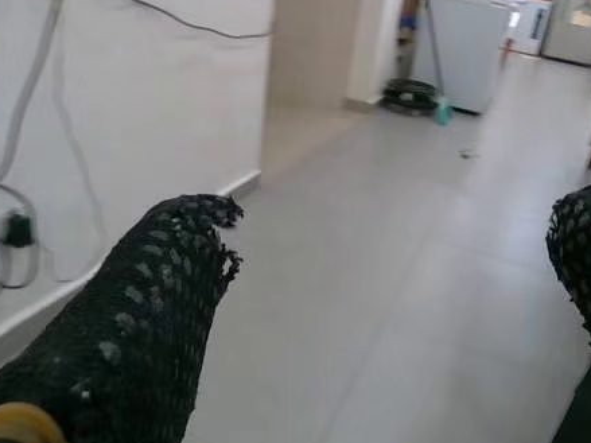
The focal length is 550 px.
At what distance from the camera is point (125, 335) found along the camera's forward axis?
0.220 ft

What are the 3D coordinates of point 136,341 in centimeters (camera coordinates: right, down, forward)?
(-1.9, 1.4, 6.8)

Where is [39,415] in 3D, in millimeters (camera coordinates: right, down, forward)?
(-26, 20, 61)

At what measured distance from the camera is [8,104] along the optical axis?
94.5 cm

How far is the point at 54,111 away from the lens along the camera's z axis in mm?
1028

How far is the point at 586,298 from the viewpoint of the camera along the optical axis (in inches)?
3.40

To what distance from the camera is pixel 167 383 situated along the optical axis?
7.3 centimetres

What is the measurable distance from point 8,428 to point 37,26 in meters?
1.03

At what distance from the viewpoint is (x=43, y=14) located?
942mm

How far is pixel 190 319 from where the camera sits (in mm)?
80

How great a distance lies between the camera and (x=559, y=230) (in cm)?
9.4

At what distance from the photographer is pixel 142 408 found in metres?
0.07

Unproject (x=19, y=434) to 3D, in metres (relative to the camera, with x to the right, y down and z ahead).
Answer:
(-0.027, 0.021, 0.059)
